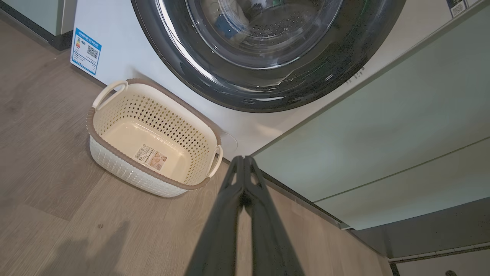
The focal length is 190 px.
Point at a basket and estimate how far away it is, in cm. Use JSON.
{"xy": [155, 142], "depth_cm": 57.2}
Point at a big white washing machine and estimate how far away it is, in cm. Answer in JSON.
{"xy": [259, 59], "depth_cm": 43.0}
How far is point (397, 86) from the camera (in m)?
0.413
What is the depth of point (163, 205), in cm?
49.6
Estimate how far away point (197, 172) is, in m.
0.539
